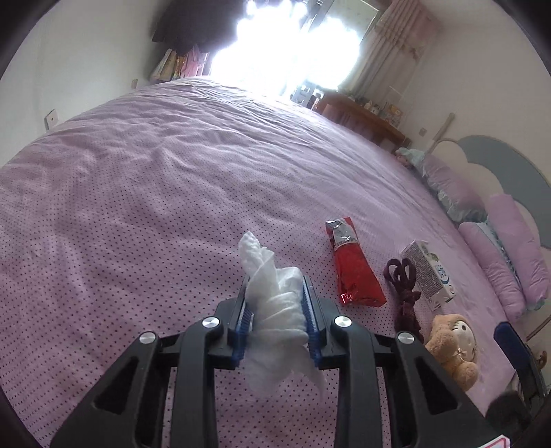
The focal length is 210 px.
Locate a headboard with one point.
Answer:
(517, 165)

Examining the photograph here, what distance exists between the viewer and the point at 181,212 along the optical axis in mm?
174

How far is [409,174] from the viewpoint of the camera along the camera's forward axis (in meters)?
1.129

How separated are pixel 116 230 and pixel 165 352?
0.393ft

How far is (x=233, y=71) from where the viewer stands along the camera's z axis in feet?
6.262

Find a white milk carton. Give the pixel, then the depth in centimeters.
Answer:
[429, 276], 24.4 centimeters

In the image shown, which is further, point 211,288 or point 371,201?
point 371,201

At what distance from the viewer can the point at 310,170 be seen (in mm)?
371

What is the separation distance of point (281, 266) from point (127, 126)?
1.027 feet

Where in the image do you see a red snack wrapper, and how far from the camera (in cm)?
(355, 272), 18.4 cm

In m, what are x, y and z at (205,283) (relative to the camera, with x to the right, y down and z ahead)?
(-0.050, 0.038, 0.141)

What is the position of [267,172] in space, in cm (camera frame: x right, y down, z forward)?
(-1.4, -8.3, 29.6)

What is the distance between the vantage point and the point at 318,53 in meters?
1.719

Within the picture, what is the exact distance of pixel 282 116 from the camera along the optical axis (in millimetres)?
648

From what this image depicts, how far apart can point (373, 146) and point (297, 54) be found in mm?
1559

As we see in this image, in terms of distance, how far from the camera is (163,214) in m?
0.164

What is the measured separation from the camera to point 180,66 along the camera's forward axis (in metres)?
1.319

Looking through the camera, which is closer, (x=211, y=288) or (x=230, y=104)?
(x=211, y=288)

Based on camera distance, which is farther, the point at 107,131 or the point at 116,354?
the point at 107,131

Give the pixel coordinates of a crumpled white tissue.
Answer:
(276, 303)

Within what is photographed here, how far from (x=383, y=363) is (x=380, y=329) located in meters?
0.133

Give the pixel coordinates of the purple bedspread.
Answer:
(138,214)
